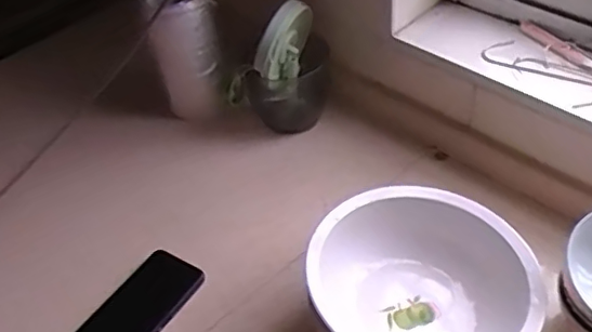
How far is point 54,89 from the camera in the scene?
959mm

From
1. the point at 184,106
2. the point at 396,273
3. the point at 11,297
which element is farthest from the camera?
the point at 184,106

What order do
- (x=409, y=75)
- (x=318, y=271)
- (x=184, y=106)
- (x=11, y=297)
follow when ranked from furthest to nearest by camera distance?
(x=184, y=106)
(x=409, y=75)
(x=11, y=297)
(x=318, y=271)

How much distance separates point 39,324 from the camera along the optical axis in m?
0.696

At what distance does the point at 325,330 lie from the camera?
22.94 inches

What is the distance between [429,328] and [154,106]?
0.550 metres

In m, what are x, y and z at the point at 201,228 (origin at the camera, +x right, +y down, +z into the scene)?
(-0.130, 0.087, 0.852)

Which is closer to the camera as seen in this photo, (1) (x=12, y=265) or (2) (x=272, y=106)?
(1) (x=12, y=265)

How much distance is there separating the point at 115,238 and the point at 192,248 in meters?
0.108

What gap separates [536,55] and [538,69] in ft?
0.081

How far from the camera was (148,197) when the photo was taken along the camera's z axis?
2.953 feet

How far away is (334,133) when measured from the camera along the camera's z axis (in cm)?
91.0

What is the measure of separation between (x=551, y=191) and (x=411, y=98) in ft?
0.726

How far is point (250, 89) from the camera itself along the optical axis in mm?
866

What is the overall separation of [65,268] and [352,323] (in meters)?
0.393

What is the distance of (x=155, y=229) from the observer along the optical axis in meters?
0.854

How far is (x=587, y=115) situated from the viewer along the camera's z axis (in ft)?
2.262

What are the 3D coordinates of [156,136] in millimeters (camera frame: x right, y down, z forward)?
(-209, -44, 934)

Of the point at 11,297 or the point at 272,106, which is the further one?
the point at 272,106

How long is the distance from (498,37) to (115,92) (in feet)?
1.826

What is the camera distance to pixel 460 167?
2.766 feet

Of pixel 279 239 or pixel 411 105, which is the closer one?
pixel 279 239

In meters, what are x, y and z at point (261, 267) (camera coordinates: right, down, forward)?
(-0.042, 0.124, 0.751)
